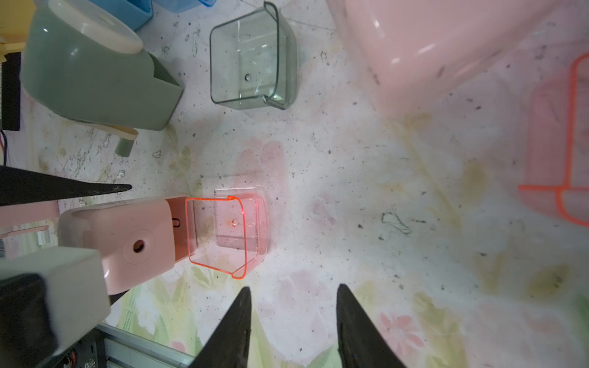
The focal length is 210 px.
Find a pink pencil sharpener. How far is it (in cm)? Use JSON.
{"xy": [127, 241], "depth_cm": 13.8}
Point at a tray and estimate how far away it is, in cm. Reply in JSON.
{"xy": [226, 233], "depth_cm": 18.8}
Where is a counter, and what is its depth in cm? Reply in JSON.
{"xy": [350, 191], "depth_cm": 14.2}
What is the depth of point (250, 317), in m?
0.091
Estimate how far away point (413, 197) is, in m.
0.127
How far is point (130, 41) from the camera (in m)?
0.150
